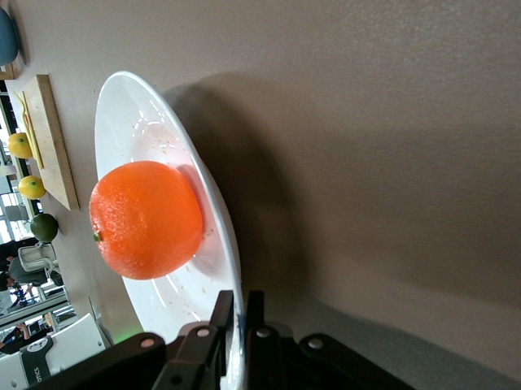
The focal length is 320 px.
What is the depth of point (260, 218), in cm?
16.9
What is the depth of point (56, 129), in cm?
54.8
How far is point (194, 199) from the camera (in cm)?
18.5
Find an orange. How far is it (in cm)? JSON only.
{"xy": [143, 206], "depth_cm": 16.5}
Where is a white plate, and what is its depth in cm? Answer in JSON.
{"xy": [138, 127], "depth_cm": 22.5}
